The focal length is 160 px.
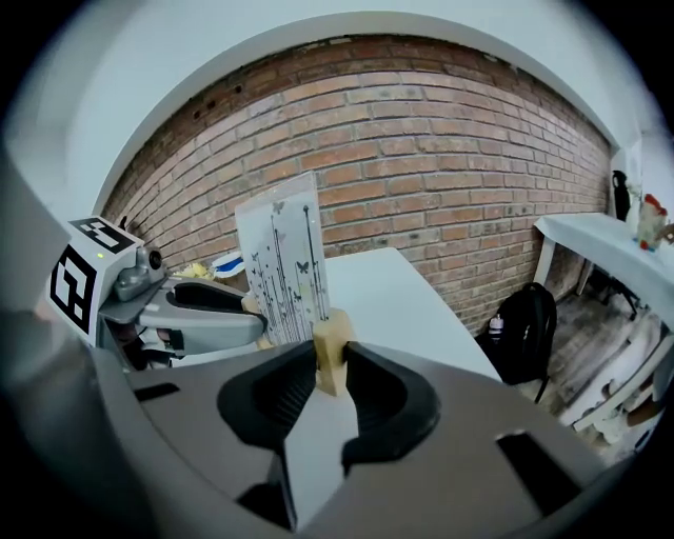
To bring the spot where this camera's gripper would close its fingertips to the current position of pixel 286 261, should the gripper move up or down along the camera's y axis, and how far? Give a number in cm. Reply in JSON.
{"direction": "up", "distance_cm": 5.6}

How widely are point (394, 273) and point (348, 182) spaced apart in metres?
0.31

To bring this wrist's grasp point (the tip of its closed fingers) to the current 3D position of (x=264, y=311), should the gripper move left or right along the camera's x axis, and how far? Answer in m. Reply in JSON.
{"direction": "left", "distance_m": 0.052}

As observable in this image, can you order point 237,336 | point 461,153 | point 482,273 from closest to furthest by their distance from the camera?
point 237,336
point 461,153
point 482,273

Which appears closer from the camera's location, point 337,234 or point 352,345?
point 352,345

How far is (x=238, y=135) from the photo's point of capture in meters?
0.38

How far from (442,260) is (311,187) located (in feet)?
1.98

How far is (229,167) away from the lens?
0.43 meters

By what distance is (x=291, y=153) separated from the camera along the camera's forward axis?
1.353 feet

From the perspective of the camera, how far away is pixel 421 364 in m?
0.07

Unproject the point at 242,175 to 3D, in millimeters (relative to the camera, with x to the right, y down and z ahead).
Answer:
(-307, -299, 441)

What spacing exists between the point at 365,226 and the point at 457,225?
0.33m

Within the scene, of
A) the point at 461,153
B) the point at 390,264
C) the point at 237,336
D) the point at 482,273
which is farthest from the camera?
the point at 482,273

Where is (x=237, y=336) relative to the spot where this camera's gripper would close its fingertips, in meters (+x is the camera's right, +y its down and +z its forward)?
(-0.071, 0.003, 0.003)

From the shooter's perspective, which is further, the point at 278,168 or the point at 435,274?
the point at 435,274

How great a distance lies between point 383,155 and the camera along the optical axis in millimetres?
402

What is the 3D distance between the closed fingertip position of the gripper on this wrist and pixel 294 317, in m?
0.03

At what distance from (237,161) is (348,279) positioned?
0.52 metres

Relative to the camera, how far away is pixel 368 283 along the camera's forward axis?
11.01 inches

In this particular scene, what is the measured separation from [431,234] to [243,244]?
1.808ft

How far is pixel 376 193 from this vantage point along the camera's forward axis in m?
0.45

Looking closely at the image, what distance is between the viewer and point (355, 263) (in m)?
0.36

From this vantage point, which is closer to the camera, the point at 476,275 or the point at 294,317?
the point at 294,317

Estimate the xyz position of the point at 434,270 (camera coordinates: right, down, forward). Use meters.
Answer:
(0.371, 0.016, 0.544)

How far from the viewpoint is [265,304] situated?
0.12 meters

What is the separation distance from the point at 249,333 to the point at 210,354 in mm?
158

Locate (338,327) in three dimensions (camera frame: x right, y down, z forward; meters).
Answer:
(0.002, 0.041, 0.101)
